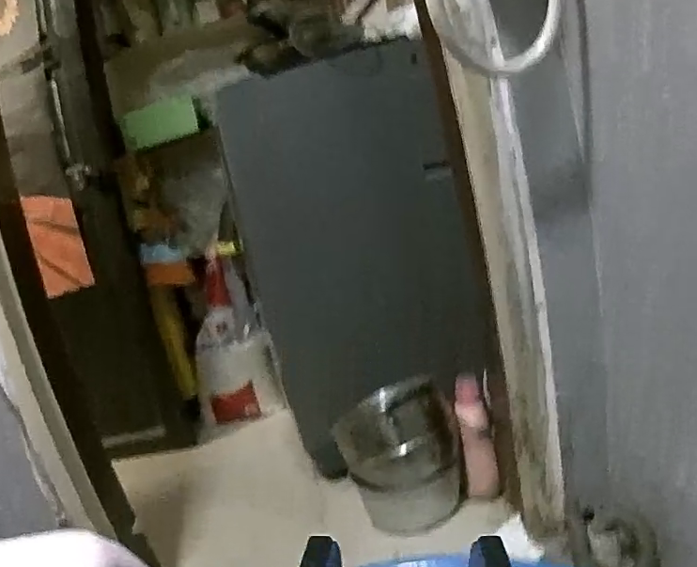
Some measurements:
Query: From this vantage point, how far off is the spot at pixel (587,412)? A rough figure will do.
Result: 82 centimetres
Query: what is distance of the spot at pixel (157,368) to the camera
A rough figure will do.
Result: 156 centimetres
Query: What distance is there between the spot at pixel (587,412) and the spot at pixel (653,115)? A rough figure will do.
Result: 47 centimetres
Query: whats closer to the camera the spot at pixel (401,362) or the spot at pixel (514,330)
Result: the spot at pixel (514,330)
